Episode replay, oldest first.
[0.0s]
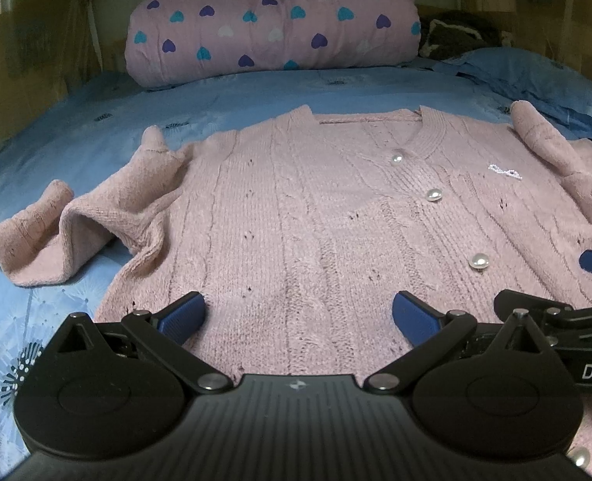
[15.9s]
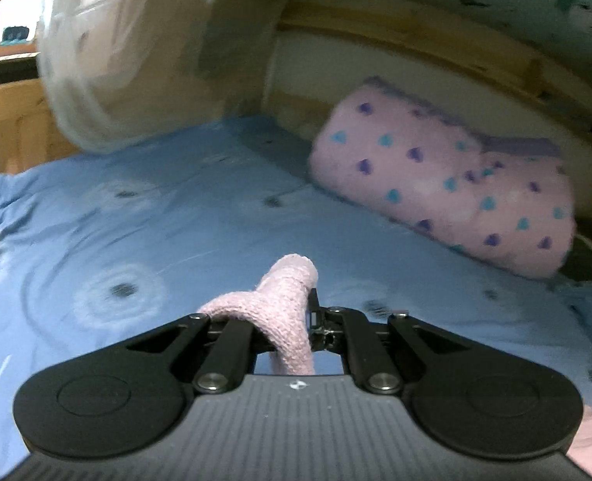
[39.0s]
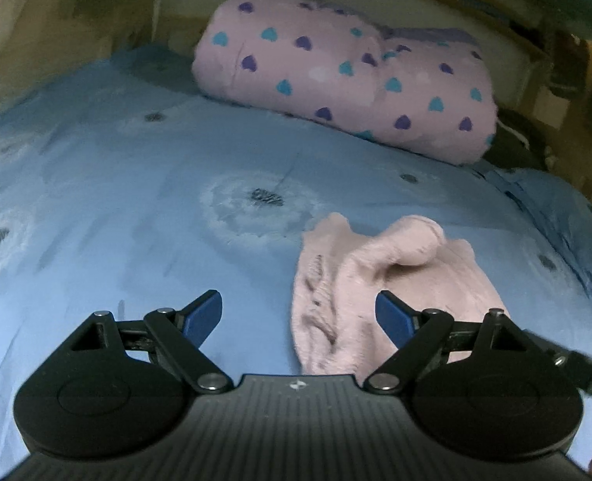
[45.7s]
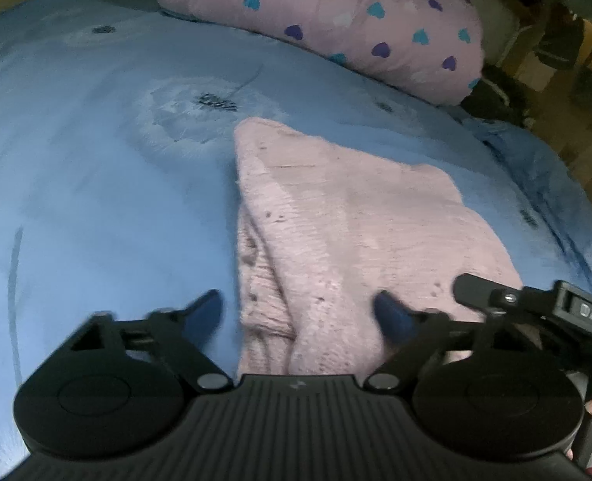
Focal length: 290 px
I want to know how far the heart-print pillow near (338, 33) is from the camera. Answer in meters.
0.512

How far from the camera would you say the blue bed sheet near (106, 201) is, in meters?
0.170

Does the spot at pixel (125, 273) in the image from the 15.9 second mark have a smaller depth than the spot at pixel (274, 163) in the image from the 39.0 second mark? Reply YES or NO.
YES

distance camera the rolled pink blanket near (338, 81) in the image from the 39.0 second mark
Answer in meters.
0.617

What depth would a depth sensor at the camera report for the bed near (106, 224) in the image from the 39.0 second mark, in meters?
0.296

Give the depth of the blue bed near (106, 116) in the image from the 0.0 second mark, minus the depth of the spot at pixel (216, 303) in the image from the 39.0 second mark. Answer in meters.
0.460

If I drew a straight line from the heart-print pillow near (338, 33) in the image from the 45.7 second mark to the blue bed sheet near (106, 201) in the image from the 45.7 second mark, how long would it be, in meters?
0.589

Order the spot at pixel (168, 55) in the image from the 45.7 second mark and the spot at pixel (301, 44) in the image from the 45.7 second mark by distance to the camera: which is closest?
spot at pixel (168, 55) in the image from the 45.7 second mark

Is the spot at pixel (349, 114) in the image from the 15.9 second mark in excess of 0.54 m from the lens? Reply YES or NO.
YES

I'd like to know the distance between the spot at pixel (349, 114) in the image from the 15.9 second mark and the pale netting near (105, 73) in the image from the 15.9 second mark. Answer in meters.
0.680

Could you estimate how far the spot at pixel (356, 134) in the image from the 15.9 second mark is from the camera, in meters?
0.745

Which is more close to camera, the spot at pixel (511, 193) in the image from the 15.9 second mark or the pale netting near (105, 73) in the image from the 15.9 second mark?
pale netting near (105, 73) in the image from the 15.9 second mark

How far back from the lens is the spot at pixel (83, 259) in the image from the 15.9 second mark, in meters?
0.373

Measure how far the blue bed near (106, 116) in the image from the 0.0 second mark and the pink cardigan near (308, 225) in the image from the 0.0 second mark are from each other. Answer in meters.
0.714

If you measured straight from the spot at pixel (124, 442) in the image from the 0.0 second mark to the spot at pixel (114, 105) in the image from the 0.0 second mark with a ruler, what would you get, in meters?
0.955

